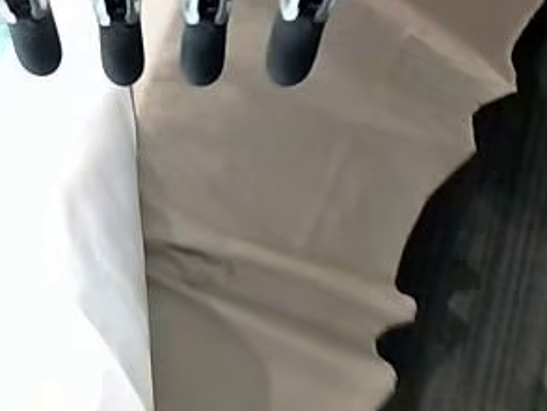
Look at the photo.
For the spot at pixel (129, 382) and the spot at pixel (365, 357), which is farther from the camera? the spot at pixel (365, 357)
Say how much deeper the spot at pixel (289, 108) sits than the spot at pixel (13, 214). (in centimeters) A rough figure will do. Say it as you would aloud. ten centimetres
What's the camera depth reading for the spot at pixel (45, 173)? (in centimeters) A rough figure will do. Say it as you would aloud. forty-three centimetres
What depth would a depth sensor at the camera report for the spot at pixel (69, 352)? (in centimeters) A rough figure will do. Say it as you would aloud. forty centimetres
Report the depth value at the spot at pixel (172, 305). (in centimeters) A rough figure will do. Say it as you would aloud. forty-seven centimetres
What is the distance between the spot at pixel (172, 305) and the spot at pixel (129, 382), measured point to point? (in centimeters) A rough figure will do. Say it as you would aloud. ten centimetres
